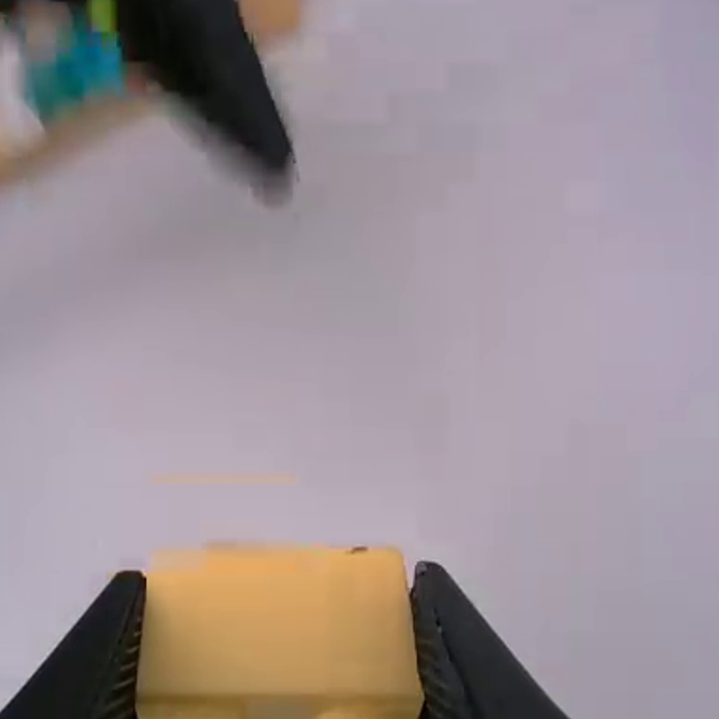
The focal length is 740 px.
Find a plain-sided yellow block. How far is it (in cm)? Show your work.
Location: (276, 671)
Edge pixels: (139, 664), (415, 664)
Span in pixels = 415 - 139 = 276 px
Actual span ≈ 3.0 cm
Depth = focal length · actual span / span in pixels = 740 · 3.0 / 276 = 8.0 cm
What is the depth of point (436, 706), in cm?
7.3
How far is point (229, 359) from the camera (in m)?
0.396
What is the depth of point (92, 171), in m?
0.472
